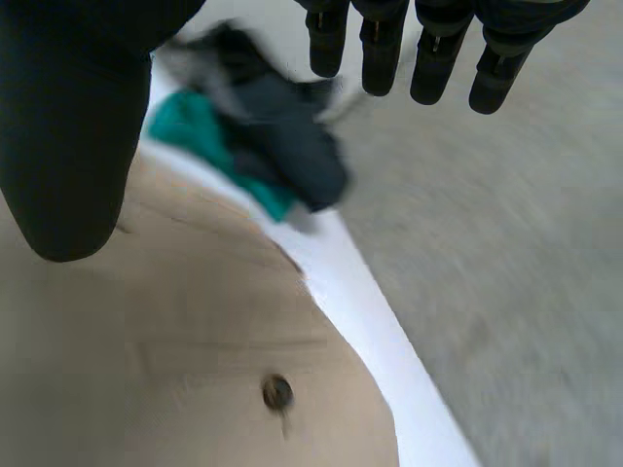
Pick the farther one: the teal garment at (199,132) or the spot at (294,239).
I think the spot at (294,239).
